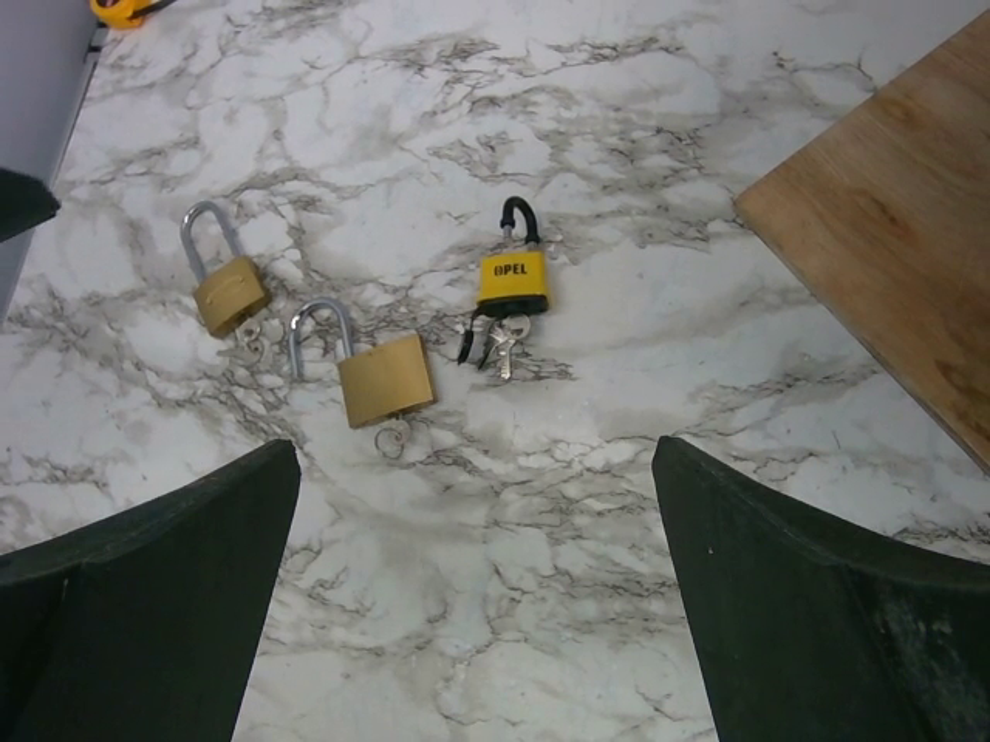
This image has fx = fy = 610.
Operator: is the gripper right of the wooden board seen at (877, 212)
Reply YES or NO.
Robot: NO
Operator: For the next grasp on the padlock seen at (228, 294), shift left or shift right?
Robot: left
Operator: How far in the gripper's pointing direction does the padlock seen at (228, 294) lie beyond the fingertips? Give it in cm. Number only.
Robot: 27.9
Operator: How far forward of the tool tip is the wooden board, along the tool axis? Give it in cm. Number only.
Robot: 22.5
